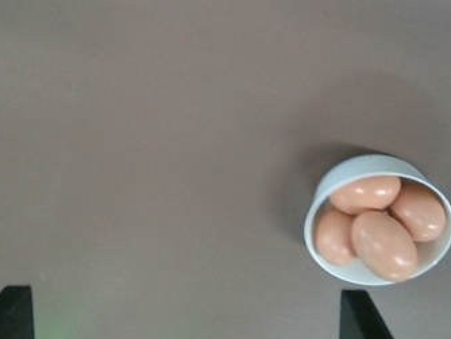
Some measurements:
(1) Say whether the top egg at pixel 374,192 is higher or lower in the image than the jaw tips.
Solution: higher
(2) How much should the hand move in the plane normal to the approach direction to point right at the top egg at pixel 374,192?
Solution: 13.0 cm right and 3.3 cm down
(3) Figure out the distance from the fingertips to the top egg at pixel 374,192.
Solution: 27.7 cm
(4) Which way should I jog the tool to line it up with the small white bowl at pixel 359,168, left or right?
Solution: right
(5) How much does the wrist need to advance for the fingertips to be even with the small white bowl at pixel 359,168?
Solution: 25.3 cm
